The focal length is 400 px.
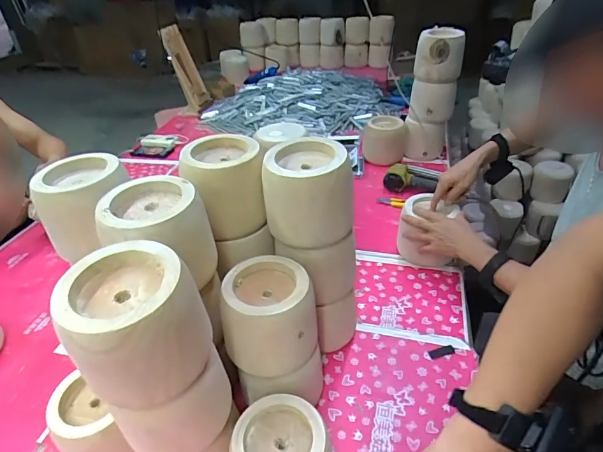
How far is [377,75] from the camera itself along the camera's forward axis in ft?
6.616

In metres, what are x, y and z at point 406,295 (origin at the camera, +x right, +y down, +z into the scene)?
(0.229, 0.151, 0.880)

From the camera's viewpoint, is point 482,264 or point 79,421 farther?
point 482,264

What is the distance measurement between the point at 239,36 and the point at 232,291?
1760 mm

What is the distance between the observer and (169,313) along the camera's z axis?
0.380 metres

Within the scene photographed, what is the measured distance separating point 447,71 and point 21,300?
1268 millimetres

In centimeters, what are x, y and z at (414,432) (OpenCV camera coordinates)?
(17.9, 32.7, 63.7)

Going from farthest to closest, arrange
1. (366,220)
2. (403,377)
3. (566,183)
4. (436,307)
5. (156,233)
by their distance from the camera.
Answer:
(566,183) → (366,220) → (436,307) → (403,377) → (156,233)

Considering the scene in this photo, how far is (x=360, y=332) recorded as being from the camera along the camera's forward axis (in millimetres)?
796

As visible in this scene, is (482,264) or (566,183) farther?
(566,183)

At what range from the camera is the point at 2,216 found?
1270mm

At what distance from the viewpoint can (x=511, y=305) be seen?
398 mm

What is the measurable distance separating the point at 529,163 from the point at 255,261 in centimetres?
137.6

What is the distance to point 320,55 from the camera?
6.888 feet

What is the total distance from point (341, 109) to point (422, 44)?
0.464 meters

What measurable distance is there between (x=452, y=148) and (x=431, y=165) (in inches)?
44.66

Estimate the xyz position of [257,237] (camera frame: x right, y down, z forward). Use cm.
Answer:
(-7.0, 1.9, 64.9)

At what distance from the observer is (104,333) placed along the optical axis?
34.5 cm

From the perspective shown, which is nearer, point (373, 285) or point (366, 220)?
point (373, 285)

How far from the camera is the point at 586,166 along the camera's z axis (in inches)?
28.51

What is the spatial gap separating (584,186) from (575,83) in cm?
18.9

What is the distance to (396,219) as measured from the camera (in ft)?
3.588

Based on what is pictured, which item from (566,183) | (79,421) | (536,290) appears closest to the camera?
(536,290)
